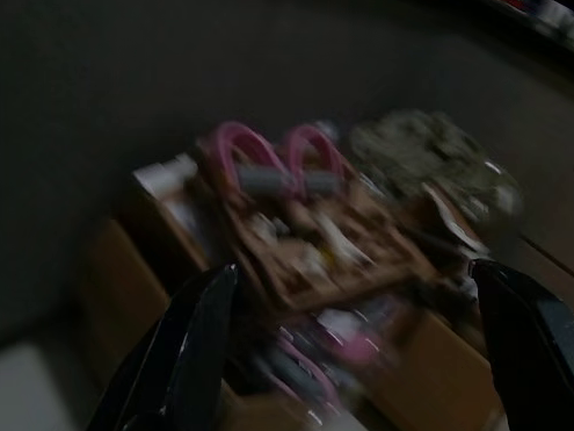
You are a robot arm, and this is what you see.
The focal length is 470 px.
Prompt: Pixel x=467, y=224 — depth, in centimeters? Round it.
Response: Looks like 96 cm.

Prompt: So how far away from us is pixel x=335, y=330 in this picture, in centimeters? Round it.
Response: Roughly 61 cm from the viewpoint.

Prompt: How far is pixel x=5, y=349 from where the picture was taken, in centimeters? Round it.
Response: I'd say 86 cm.

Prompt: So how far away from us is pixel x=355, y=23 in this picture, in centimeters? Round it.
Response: Approximately 89 cm.

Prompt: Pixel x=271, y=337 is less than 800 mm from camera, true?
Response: yes

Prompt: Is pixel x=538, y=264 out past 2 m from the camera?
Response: no

